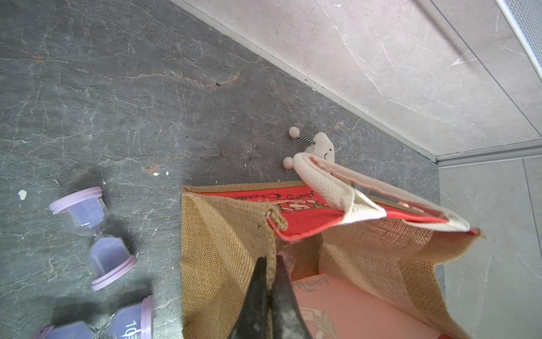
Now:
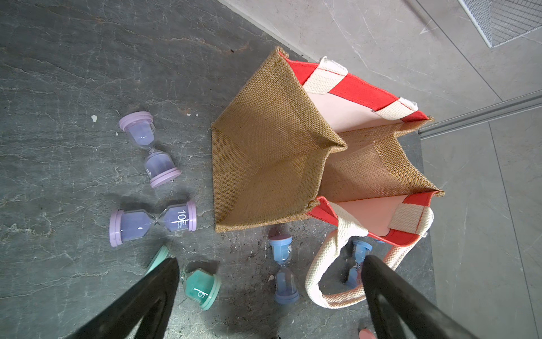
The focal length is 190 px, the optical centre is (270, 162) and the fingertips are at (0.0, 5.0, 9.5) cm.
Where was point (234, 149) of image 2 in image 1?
[204, 235]
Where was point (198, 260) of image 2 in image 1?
out of view
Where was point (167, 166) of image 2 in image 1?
[118, 260]
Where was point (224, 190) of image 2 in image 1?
[192, 288]
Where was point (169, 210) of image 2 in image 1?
[116, 316]
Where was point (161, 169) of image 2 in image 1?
[109, 267]
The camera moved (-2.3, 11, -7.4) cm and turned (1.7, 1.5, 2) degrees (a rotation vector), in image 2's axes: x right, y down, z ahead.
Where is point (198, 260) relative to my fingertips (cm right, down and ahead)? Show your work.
In image 1: out of view, so can't triangulate
Estimated depth ≈ 30.7 cm
Right of the camera ≈ -11.6 cm
Down from the camera ≈ 14.8 cm
Offset = (right, down, depth) - fingertips = (-11.6, 14.8, 30.7) - (0.0, 5.0, 9.5) = (-11.6, 9.8, 21.2) cm
Is that point where the fingertips would close? no
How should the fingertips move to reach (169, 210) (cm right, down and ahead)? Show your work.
In image 1: (116, 316)
Lens distortion: small
With the camera's turn undone = (116, 316) rotated by (-1.7, -1.5, -2) degrees = (109, 335)
Parallax in y = 335 - 210 = 125 px
Pixels from centre = 335 - 162 = 173 px
Depth = (focal length · move down - pixels from centre · move ahead) / parallax = (190 · 11 - 173 · (-7.4)) / 125 = (2090 - (-1280.2)) / 125 = 3370.2 / 125 = 27.0 cm
Right of the camera ≈ -14.4 cm
Down from the camera ≈ 6.4 cm
Offset = (right, down, depth) - fingertips = (-14.4, 6.4, 27.0) - (0.0, 5.0, 9.5) = (-14.4, 1.4, 17.5) cm
Is that point where the fingertips would close? no
